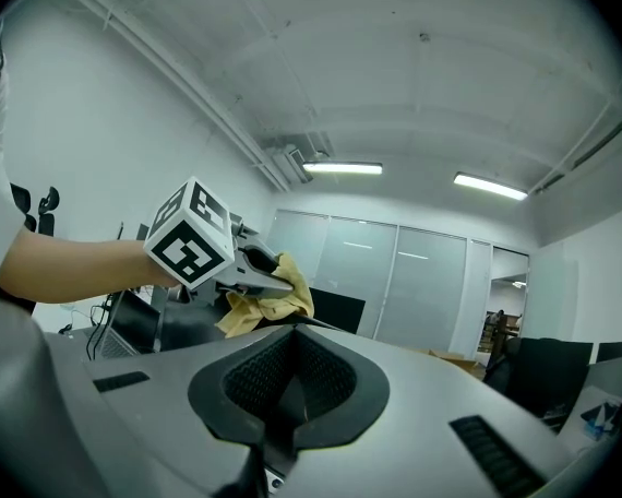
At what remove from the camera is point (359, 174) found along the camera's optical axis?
295.9cm

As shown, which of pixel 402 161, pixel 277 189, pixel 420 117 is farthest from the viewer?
pixel 277 189

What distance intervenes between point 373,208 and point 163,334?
9.880 ft

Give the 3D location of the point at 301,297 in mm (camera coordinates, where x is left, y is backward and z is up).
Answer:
(15, -266, -80)

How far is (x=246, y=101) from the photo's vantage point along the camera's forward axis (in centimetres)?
200.0

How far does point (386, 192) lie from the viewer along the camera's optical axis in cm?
272.2

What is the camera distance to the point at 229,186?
8.105 feet

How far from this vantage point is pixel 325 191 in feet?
10.26

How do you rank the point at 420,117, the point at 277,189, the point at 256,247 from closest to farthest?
the point at 256,247, the point at 420,117, the point at 277,189

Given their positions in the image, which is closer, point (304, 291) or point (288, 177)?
point (304, 291)

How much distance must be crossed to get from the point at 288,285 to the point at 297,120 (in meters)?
3.01

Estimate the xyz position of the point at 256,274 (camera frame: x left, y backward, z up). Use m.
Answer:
(0.071, -0.209, -0.034)

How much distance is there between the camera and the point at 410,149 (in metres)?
2.35

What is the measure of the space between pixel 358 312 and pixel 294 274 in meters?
0.56

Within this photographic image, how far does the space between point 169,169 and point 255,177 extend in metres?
1.64

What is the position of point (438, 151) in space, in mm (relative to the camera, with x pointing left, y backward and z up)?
(-2158, -2142, 1602)

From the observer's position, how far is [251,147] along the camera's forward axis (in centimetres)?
218.4

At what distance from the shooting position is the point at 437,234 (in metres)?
2.31

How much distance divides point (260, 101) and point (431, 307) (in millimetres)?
4145

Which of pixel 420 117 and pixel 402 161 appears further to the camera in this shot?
pixel 402 161

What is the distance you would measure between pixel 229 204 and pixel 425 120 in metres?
3.26

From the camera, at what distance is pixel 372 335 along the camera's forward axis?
7.618ft

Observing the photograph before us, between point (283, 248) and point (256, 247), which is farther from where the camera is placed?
point (283, 248)
